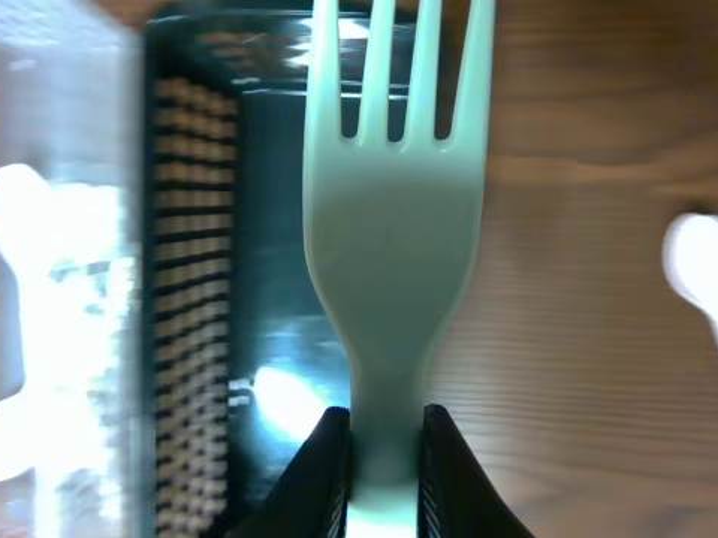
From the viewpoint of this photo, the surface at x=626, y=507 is 0.278 metres away.
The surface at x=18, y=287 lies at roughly 0.319 metres from the camera.
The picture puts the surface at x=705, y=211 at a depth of 0.250 metres.
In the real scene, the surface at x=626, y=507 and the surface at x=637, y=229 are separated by 0.164 metres, point to point.
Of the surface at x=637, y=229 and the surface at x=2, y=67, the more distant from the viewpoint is the surface at x=2, y=67.
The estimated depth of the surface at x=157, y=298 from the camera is 0.223 metres.
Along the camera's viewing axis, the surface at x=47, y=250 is 0.309 metres out.
